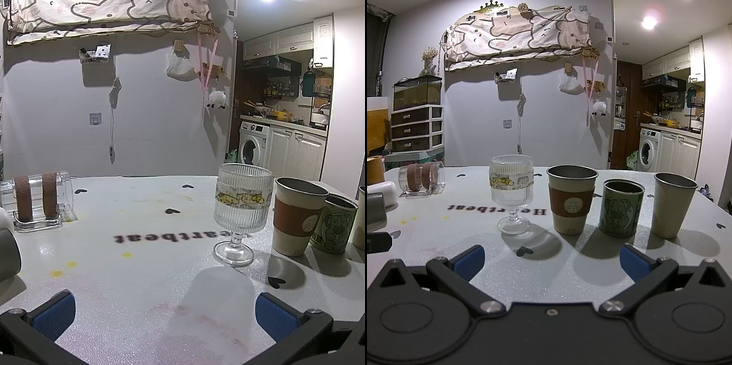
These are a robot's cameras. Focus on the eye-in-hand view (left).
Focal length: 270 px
- Which one is closer up, the spot at (26,28) or the white table @ (151,221)?
- the white table @ (151,221)
- What distance is there between the spot at (150,93) and the white table @ (151,221)?
- about 0.95 m
- Work out whether the spot at (269,43) or the spot at (150,93) is the more distant one.
- the spot at (269,43)
- Which is the closer of the two, the spot at (212,18) or the spot at (231,106)?
- the spot at (212,18)
- How far is the spot at (169,101) from where the picture was taken?
- about 1.30 m
- At what distance from the camera does the spot at (196,321) appear?
- about 0.24 m
